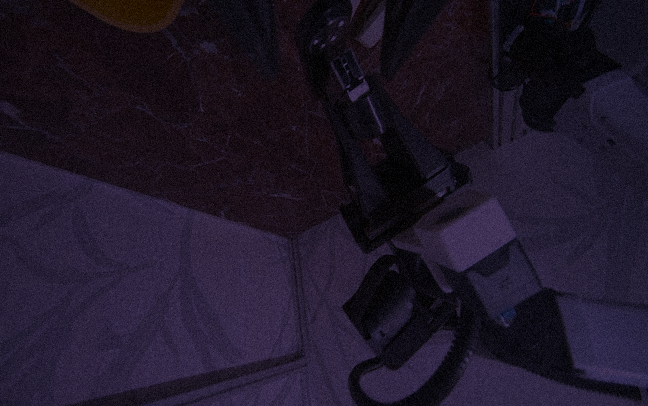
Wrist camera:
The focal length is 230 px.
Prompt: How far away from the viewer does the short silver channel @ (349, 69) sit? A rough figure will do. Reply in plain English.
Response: Roughly 14 centimeters.

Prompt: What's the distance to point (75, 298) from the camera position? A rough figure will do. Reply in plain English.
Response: Roughly 40 centimeters.

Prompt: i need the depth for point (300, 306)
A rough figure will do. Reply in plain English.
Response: Maybe 81 centimeters.

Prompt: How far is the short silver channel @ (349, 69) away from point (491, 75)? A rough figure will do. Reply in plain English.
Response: Somewhere around 44 centimeters.

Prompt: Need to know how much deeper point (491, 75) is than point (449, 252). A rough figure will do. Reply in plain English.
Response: Just about 33 centimeters.

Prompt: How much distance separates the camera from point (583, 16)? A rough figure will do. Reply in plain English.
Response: Estimated at 36 centimeters.

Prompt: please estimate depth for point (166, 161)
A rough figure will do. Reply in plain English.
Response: Depth: 45 centimeters.

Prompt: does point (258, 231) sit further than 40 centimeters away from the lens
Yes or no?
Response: yes

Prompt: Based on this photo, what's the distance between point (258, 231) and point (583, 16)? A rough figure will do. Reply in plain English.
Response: Roughly 86 centimeters.

